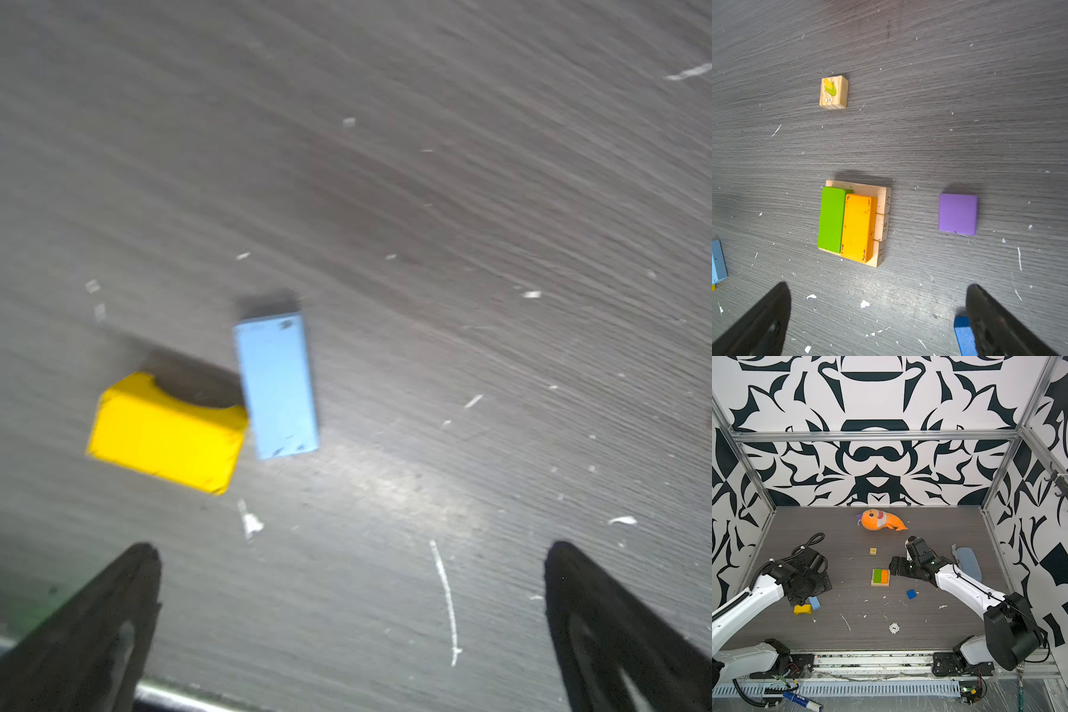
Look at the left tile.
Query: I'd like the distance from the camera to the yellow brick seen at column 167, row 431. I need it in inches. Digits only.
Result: 6.4
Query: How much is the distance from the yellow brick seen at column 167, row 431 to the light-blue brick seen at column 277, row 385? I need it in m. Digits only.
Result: 0.049
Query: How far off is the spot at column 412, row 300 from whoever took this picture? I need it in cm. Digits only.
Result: 19.2
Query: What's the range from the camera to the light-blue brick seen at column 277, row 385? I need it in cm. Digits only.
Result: 17.8
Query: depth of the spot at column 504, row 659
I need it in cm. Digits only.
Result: 24.1
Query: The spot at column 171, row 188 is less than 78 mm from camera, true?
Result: No
